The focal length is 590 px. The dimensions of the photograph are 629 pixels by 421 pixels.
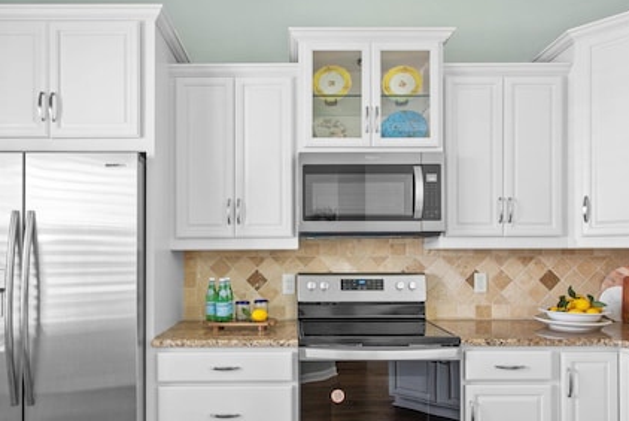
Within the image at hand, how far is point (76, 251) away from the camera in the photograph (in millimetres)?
2546

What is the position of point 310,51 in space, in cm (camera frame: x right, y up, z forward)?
(-2, 78, 298)

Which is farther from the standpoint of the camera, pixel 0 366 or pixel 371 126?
pixel 371 126

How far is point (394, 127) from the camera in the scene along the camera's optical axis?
2996mm

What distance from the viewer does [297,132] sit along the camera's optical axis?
10.1 feet

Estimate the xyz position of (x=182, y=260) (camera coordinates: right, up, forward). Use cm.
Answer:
(-75, -29, 335)

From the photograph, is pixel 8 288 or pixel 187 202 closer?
pixel 8 288

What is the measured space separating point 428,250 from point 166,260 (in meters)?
1.46

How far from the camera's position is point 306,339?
2668mm

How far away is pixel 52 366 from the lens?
2.52 m

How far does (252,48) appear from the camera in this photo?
3481 mm

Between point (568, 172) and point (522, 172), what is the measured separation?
234mm

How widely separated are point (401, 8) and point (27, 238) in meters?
2.38

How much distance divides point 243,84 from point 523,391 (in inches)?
80.0

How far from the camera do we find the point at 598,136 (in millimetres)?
2910

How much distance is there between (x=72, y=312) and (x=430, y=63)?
6.73ft

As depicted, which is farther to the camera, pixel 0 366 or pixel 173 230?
pixel 173 230

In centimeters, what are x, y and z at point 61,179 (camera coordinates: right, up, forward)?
(-109, 13, 257)

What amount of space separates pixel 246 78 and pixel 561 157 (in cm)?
168

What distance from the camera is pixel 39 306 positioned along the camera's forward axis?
252 cm

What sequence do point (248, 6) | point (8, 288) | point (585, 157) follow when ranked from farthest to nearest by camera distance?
point (248, 6)
point (585, 157)
point (8, 288)

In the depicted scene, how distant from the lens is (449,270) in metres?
3.38

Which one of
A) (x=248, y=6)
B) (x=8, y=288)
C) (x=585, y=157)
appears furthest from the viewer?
(x=248, y=6)
